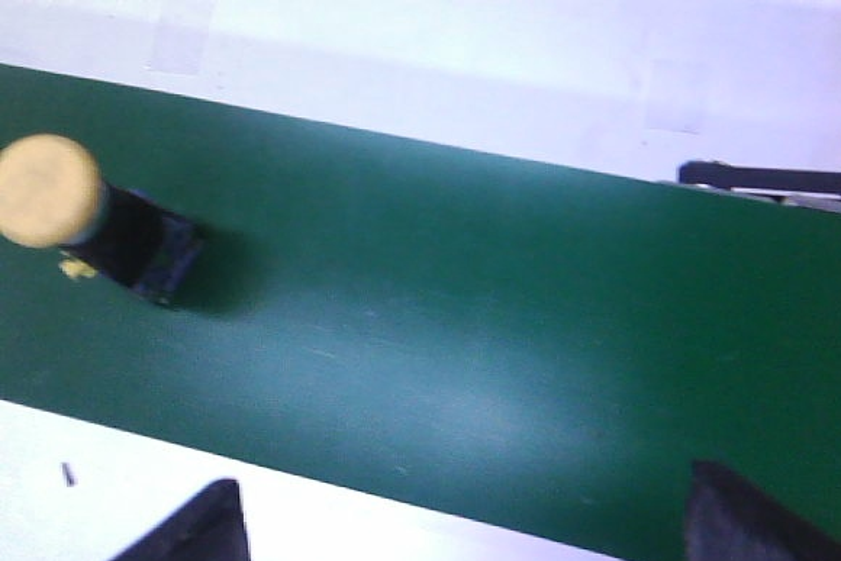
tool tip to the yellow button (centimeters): 18.6
